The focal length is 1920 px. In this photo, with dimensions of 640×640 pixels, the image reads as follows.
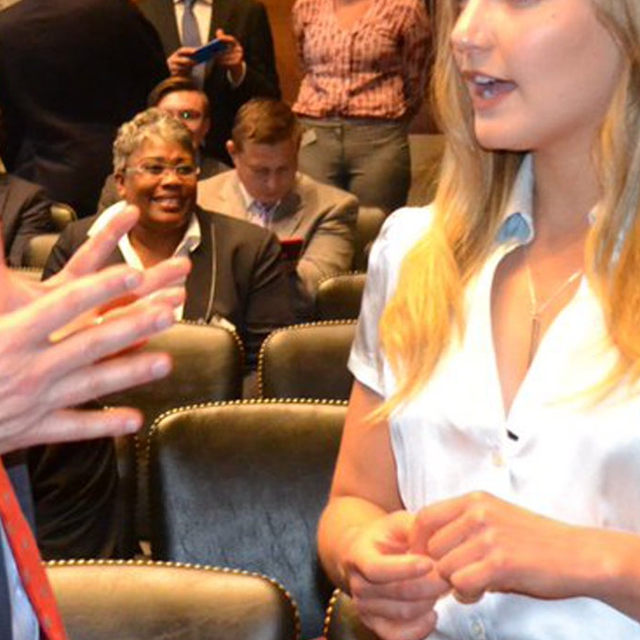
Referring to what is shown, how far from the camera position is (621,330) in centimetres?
172

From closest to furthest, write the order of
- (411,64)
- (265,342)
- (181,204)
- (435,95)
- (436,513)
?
(436,513)
(435,95)
(265,342)
(181,204)
(411,64)

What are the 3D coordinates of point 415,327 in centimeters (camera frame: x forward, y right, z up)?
(186, 9, -1)

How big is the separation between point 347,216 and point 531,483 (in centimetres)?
448

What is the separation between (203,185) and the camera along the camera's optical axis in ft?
20.9

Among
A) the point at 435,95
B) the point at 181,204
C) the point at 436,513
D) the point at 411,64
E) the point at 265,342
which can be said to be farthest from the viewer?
the point at 411,64

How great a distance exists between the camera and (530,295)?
186 cm

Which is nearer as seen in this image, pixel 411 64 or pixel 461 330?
pixel 461 330

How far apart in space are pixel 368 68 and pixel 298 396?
3.73 metres

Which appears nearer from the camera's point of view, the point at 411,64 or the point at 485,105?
the point at 485,105

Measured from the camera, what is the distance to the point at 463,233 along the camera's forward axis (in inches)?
76.6

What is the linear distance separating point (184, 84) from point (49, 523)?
341 centimetres

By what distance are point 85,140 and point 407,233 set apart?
5.28 metres

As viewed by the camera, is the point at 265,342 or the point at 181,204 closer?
the point at 265,342

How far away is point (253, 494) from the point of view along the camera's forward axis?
3.29 meters

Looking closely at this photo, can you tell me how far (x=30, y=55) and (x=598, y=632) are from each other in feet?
18.4

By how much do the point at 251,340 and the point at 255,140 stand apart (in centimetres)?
112

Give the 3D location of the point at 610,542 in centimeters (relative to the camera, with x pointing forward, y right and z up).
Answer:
(163, 24, -19)

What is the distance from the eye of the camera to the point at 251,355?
5.11m

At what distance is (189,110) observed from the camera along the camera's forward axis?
6500mm

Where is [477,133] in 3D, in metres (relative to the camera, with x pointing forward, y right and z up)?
(1.83, 0.15, 0.18)

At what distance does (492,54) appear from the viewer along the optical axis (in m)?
1.80

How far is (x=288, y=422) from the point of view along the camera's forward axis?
3.27 metres
